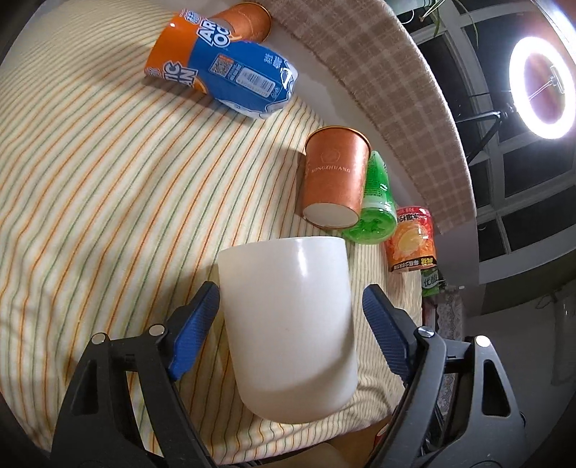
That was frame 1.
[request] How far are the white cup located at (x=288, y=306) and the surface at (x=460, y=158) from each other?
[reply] That's roughly 426 mm.
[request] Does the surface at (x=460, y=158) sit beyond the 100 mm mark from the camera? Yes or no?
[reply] yes
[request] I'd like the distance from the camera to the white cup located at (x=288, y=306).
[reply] That's 86 mm.
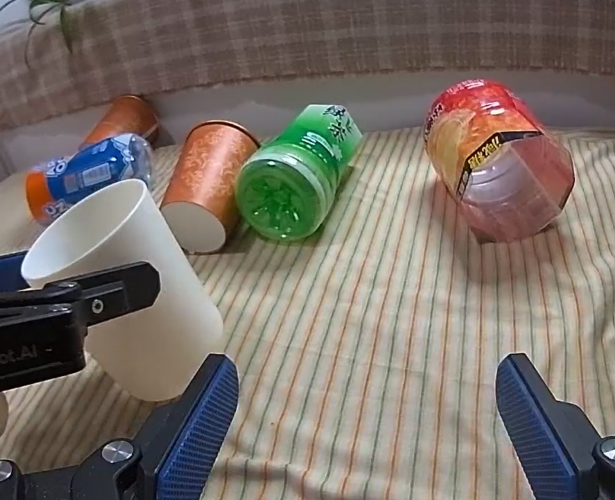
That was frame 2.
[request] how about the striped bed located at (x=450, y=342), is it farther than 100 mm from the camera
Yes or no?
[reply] yes
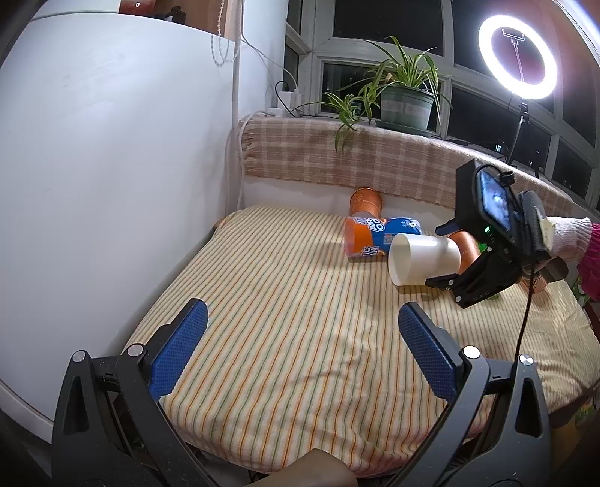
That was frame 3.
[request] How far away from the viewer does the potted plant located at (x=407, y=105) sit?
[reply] It's about 426 mm away.
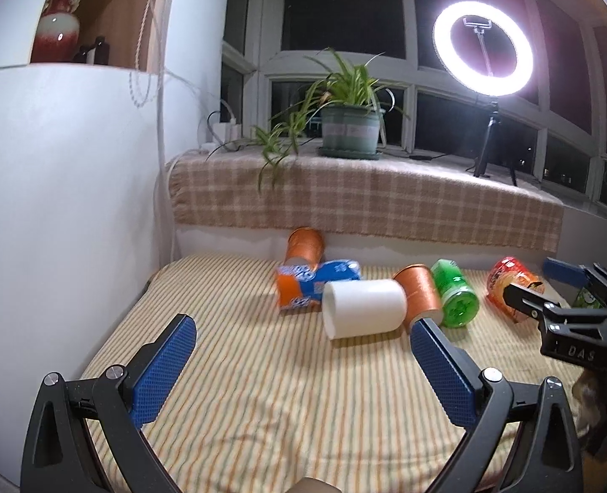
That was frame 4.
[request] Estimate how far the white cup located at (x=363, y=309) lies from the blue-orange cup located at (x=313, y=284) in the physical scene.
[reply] I'd say 85 mm.
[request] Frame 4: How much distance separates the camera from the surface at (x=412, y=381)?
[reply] Close to 249 mm.
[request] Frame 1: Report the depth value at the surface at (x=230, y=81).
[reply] The camera is 136 mm from the surface at (x=230, y=81).
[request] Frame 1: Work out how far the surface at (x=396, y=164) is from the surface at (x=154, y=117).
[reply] It's about 390 mm.
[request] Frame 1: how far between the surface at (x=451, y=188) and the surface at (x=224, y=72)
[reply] Straight line: 470 mm.
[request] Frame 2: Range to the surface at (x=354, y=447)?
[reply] It's roughly 185 mm from the lens.
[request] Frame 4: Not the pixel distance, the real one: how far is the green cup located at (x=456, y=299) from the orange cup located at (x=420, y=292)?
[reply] Roughly 57 mm.
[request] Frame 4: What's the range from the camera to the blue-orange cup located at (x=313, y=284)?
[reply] Depth: 347 mm.
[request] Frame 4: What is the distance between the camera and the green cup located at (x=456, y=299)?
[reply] Maybe 309 mm.
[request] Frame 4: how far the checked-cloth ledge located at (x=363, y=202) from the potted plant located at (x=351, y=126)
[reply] The distance is about 170 mm.
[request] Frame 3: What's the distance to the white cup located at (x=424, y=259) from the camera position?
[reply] I'd say 264 mm.
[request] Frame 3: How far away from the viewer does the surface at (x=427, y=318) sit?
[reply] That's 85 mm.
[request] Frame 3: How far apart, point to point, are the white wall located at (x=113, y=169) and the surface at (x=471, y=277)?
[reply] I'd say 435 mm.
